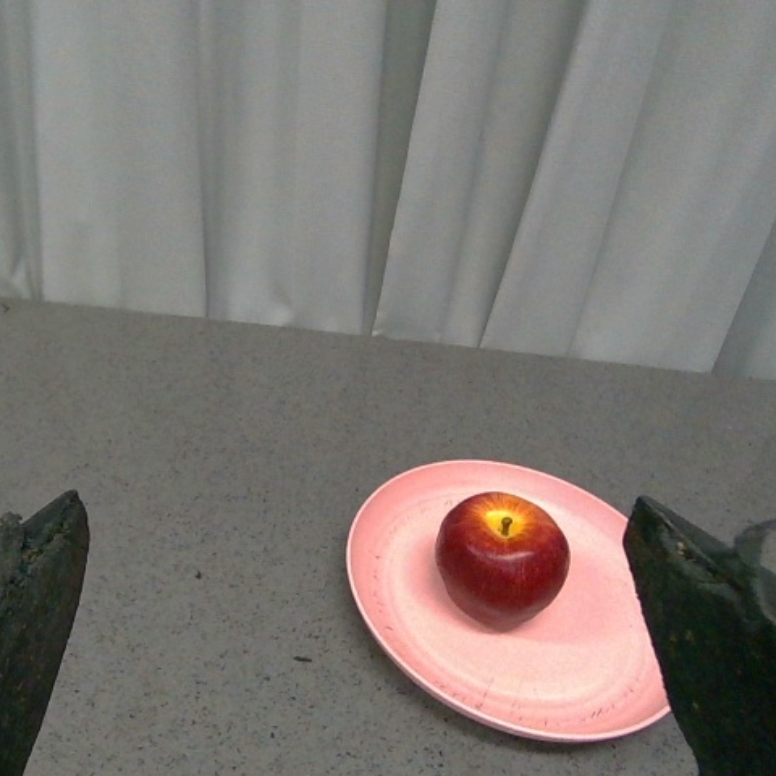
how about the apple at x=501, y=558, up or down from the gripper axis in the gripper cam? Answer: Down.
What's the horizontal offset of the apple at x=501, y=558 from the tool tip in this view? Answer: Right by 116 millimetres.
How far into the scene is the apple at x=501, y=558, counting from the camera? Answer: 385 millimetres.
